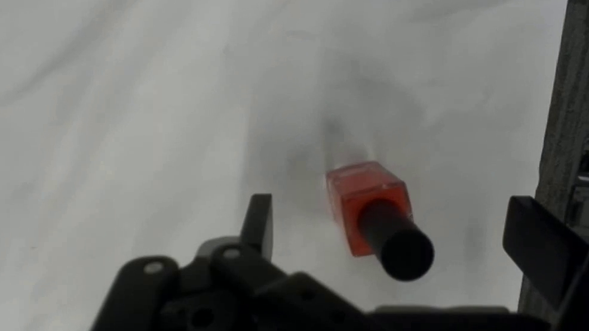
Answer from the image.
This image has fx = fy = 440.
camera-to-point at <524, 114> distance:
21.0 centimeters
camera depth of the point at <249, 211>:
14.3 centimeters
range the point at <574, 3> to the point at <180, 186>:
126.1 centimeters
